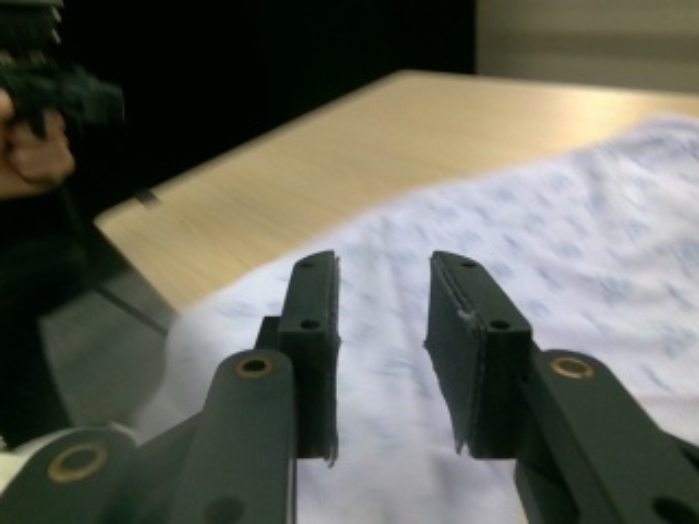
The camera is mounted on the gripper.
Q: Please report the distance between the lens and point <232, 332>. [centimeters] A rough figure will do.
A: 38 centimeters.
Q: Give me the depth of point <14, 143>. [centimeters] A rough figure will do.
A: 41 centimeters.
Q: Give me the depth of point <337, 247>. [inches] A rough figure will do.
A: 18 inches.
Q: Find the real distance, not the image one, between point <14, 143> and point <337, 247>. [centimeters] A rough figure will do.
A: 30 centimeters.
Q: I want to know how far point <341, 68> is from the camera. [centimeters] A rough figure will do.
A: 130 centimeters.
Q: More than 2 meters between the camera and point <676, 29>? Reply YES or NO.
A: NO.
